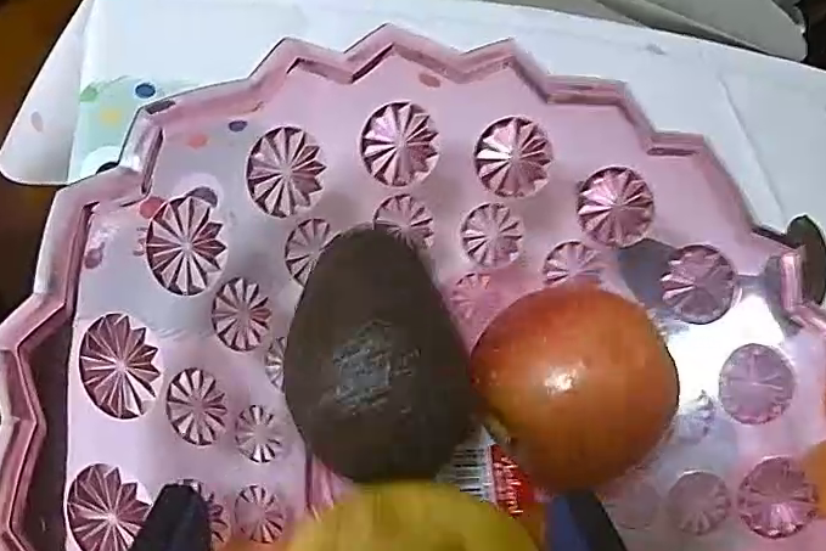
Operator: Suppose the right side of the image were blacked out. Would the red apple be hidden?
Robot: yes
Operator: If the dark avocado rolls and bumps the red apple, does the red apple get pushed left or right as the camera sees it?
Robot: right
Operator: To centre the pink scalloped plate at pixel [82, 414] in the photo, should the camera be panned left or right?
Robot: left
Operator: Moving the pink scalloped plate at pixel [82, 414] away from the photo's centre by pushing: which side is the pusher on, right or left?
Robot: right
